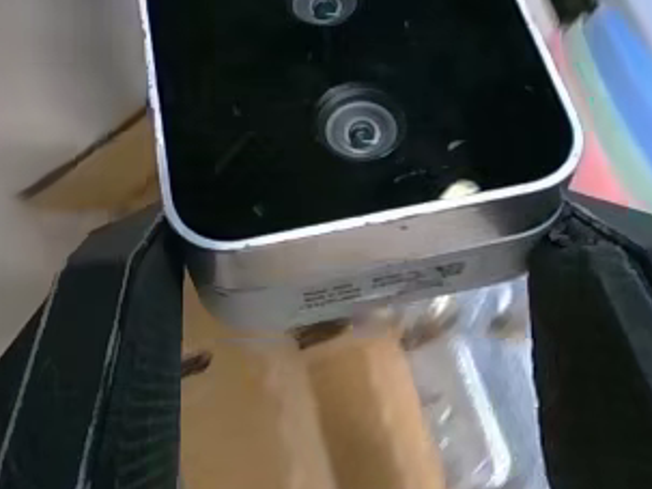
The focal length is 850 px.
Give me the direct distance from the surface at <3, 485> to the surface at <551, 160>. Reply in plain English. The actual distance between the surface at <3, 485> and the surface at <551, 160> is close to 6.1 centimetres.
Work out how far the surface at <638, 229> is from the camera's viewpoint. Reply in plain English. Relative to the camera, the surface at <638, 229> sits at a depth of 8.7 centimetres.
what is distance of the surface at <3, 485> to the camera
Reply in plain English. Seen from the camera, the surface at <3, 485> lies at a depth of 6.1 centimetres.
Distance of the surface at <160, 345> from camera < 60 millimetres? no
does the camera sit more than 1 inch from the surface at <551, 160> yes
